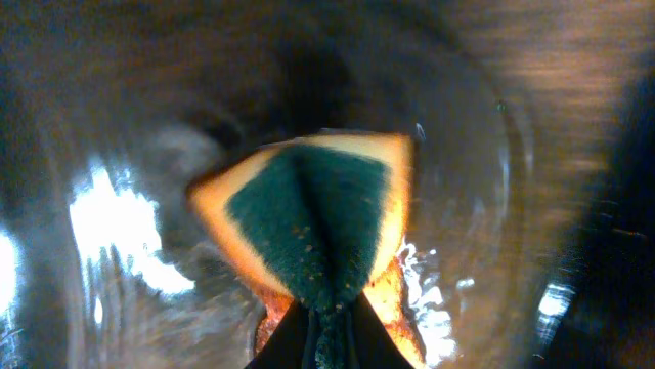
The z-distance from the camera to the point at (41, 111) is 0.080 metres.
The extra depth of the point at (455, 270) over the point at (73, 175) is 0.022 metres.
The distance from the camera to the point at (225, 140) comes out to 0.087 metres.
The depth of the point at (342, 308) is 0.079 metres.
In camera coordinates, the point at (151, 151) has a depth of 0.086 metres.
